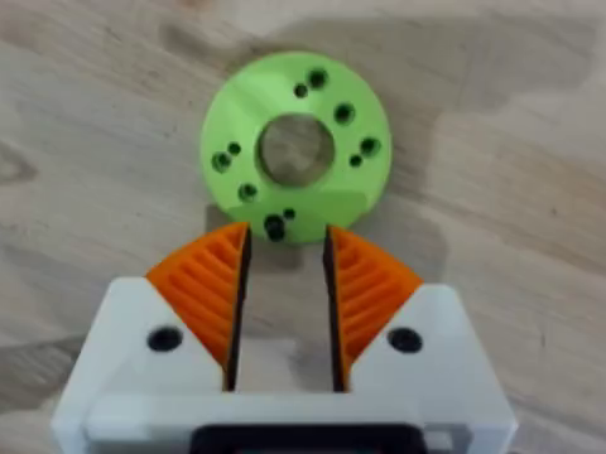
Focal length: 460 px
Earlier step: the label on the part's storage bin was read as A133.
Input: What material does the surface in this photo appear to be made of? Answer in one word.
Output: Wood
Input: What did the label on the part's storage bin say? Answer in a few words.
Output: A133
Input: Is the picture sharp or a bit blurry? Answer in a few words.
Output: A bit blurry
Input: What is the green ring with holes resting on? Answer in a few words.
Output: A wood-grain surface
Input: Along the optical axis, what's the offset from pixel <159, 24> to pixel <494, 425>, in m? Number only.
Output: -0.116
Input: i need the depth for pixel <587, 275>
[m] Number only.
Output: 0.265
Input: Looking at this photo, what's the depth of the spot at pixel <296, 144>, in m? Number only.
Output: 0.239
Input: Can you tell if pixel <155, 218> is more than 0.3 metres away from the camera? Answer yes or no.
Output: No
